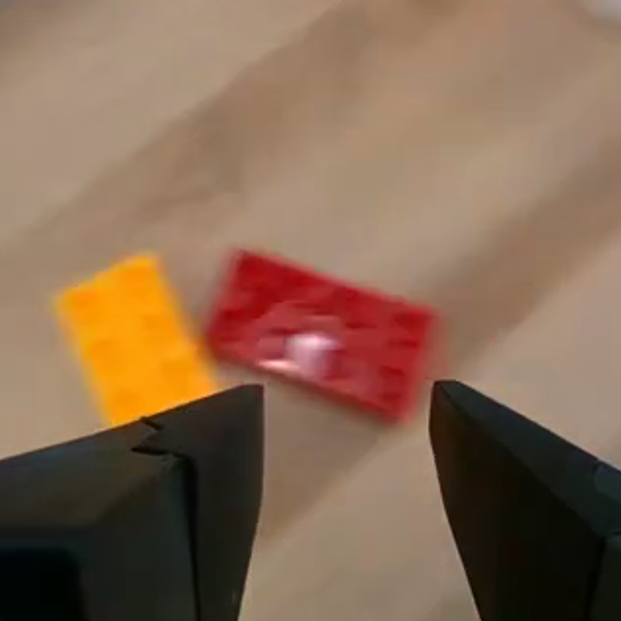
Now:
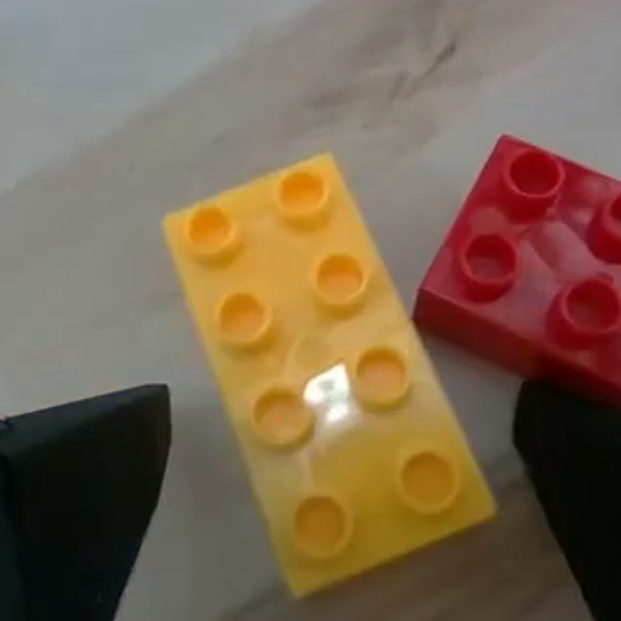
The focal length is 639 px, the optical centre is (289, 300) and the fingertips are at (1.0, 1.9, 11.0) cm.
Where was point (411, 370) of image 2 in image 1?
[191, 373]
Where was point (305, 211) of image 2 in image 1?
[137, 288]
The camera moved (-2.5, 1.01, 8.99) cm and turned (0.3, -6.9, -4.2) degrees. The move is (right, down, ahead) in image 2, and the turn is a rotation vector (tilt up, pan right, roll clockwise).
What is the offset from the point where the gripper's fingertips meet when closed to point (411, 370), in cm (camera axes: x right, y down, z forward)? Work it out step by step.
Same point in image 1: (191, 373)
Lens distortion: small
Without the rotation = (191, 373) rotated by (-0.3, 6.9, 4.2) degrees = (263, 371)
Shift in x = 263 − 411 = -148 px
Pixels from centre = 263 − 289 = -26 px
Depth = (focal length × move right − pixels from centre × move ahead) / shift = (639 × (-2.5) − (-26) × 8.99) / (-148) = (-1597.5 − (-233.74)) / (-148) = -1363.76 / (-148) = 9.2 cm
Right of the camera = (x − centre x) × depth / focal length = (411 − 289) × 9.2 / 639 = 1.8 cm
Down from the camera = (y − centre y) × depth / focal length = (370 − 300) × 9.2 / 639 = 1.0 cm
From the fingertips = (right, down, depth) − fingertips = (1.8, 1.0, 9.2) − (1.0, 1.9, 11.0) = (0.8, -0.9, -1.8) cm
Between the fingers? maybe
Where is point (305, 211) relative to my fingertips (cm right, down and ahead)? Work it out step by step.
Same point in image 1: (137, 288)
Lens distortion: small
Without the rotation = (137, 288) rotated by (-0.3, 6.9, 4.2) degrees = (217, 283)
Shift in x = 217 − 305 = -88 px
Pixels from centre = 217 − 289 = -72 px
Depth = (focal length × move right − pixels from centre × move ahead) / shift = (639 × (-2.5) − (-72) × 8.99) / (-88) = (-1597.5 − (-647.28)) / (-88) = -950.22 / (-88) = 10.8 cm
Right of the camera = (x − centre x) × depth / focal length = (305 − 289) × 10.8 / 639 = 0.3 cm
Down from the camera = (y − centre y) × depth / focal length = (211 − 300) × 10.8 / 639 = -1.5 cm
From the fingertips = (right, down, depth) − fingertips = (0.3, -1.5, 10.8) − (1.0, 1.9, 11.0) = (-0.7, -3.4, -0.2) cm
Between the fingers? no
